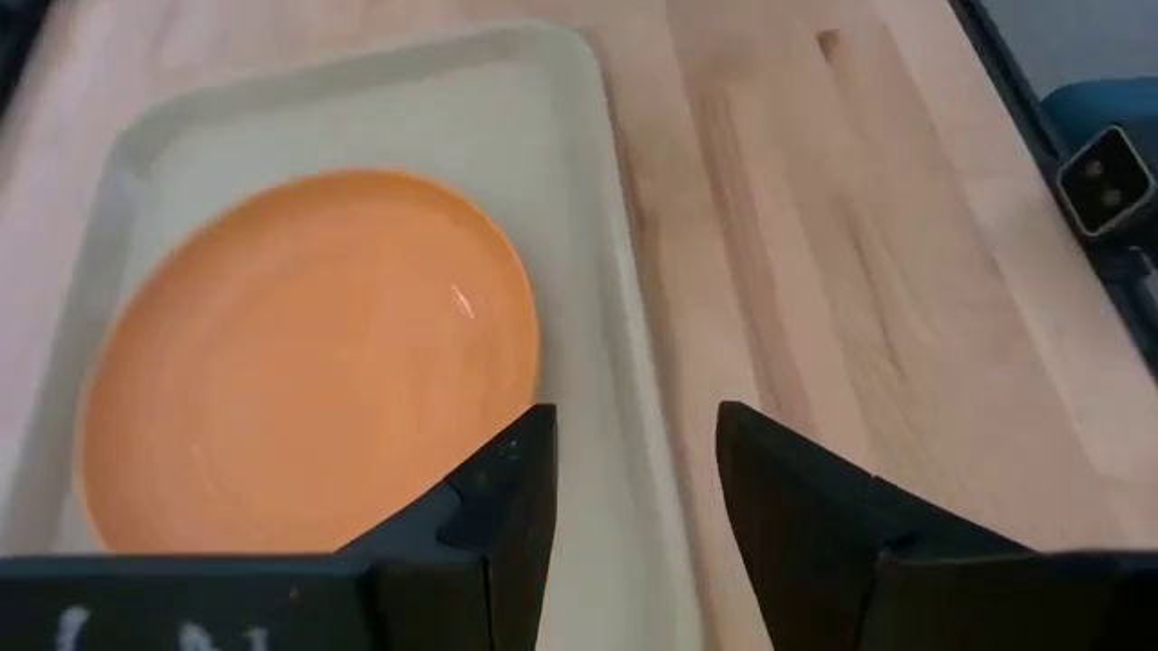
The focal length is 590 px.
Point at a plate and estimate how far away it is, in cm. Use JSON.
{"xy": [315, 367], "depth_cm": 33.9}
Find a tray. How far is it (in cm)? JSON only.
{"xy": [473, 109], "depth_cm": 41.3}
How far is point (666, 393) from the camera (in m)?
0.310
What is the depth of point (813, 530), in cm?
7.0
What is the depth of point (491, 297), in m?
0.328
